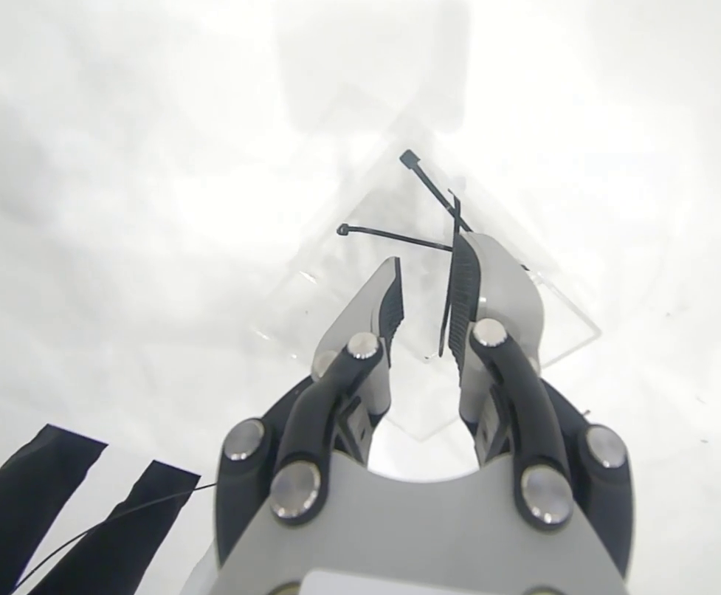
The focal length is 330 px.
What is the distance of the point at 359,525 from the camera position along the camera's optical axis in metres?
0.063

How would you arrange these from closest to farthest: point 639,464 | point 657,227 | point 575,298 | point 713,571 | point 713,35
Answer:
point 713,35 → point 657,227 → point 575,298 → point 639,464 → point 713,571

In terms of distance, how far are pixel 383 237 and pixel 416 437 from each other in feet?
0.462

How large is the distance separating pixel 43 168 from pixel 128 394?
147 mm

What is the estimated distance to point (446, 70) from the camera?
10.3 centimetres

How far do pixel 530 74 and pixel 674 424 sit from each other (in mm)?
205

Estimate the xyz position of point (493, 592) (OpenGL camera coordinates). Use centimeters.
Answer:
(2.1, -4.4, -5.3)

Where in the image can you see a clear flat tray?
(559, 328)

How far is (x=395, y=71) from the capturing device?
0.108 m

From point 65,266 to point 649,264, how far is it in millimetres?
284

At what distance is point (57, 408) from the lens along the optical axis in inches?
11.09

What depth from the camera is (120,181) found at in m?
0.163

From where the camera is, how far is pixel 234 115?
132mm

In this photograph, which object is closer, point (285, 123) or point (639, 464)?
point (285, 123)

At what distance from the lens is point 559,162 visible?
0.358 ft

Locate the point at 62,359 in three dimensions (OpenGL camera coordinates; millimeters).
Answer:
(-176, -34, -248)

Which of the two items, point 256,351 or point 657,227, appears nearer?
point 657,227

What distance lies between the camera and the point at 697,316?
5.06 inches
